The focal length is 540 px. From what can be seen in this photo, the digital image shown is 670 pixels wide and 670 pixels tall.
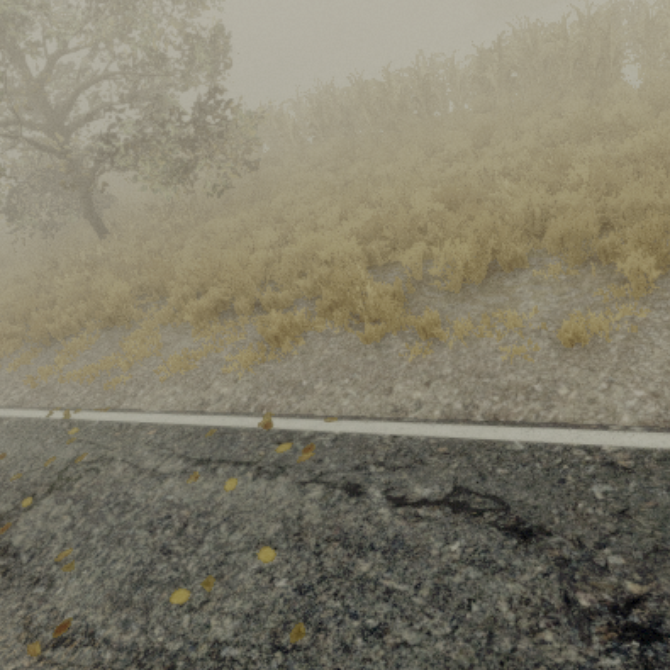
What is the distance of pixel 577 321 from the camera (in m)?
5.44

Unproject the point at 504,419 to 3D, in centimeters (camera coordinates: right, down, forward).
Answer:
(141, 70, 455)

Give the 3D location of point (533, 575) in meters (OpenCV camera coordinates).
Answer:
(1.15, 1.40, 3.19)

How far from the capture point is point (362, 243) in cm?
937

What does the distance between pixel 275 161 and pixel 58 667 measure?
15.2 meters

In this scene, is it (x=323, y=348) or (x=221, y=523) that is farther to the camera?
(x=323, y=348)

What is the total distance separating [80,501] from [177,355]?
2672 mm

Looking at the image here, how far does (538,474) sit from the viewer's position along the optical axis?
3.83 meters

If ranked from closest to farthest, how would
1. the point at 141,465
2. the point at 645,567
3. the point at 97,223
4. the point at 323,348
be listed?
the point at 645,567 < the point at 141,465 < the point at 323,348 < the point at 97,223

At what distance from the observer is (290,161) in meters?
16.1

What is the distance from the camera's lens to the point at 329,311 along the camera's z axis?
23.8 ft

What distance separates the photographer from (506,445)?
13.7 ft

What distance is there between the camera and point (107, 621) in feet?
12.8

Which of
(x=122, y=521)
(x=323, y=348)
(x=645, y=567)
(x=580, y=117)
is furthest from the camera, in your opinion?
(x=580, y=117)

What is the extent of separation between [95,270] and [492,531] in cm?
1127

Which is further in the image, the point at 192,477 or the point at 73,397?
the point at 73,397

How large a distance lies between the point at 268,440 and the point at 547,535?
2666 mm

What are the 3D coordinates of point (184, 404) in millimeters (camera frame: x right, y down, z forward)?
(-1831, 837, 6579)

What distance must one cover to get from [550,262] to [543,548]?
4.19 m

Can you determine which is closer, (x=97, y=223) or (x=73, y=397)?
(x=73, y=397)

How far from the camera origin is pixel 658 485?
3.45 metres

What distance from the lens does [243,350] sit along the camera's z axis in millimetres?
6848

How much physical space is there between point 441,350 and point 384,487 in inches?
81.1
